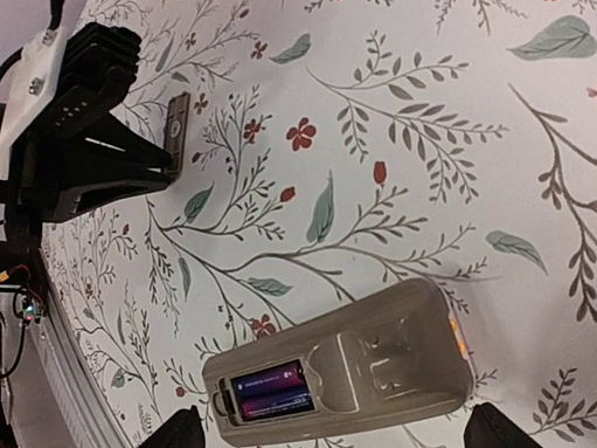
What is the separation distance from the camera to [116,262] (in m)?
0.30

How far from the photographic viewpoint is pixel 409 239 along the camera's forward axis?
0.487ft

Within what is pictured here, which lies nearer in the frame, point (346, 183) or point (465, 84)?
point (465, 84)

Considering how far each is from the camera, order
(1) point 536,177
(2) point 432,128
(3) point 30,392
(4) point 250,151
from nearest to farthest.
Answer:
(1) point 536,177
(2) point 432,128
(4) point 250,151
(3) point 30,392

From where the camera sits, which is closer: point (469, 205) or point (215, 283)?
point (469, 205)

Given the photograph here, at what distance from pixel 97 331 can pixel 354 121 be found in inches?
11.58

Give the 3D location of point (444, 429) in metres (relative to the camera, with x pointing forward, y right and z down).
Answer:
(0.130, 0.054, 0.078)

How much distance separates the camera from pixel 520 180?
0.402 ft

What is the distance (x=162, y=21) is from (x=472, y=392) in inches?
13.65

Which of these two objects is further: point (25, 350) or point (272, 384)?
point (25, 350)

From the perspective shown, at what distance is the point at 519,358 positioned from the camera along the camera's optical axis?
4.58 inches

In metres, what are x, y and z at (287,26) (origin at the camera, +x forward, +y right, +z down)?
(0.203, -0.007, -0.109)

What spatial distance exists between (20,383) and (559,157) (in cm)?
81.2

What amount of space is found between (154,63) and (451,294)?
0.941ft

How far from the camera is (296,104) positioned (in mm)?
192

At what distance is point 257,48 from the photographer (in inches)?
8.53

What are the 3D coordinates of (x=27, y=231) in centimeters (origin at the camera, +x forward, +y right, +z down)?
(16.7, -13.4, 0.3)

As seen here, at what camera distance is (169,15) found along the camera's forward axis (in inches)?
11.68

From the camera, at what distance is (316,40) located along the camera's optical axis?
0.19 meters

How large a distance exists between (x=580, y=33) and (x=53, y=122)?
20.8cm

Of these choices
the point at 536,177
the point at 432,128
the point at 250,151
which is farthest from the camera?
the point at 250,151

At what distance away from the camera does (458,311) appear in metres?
0.13
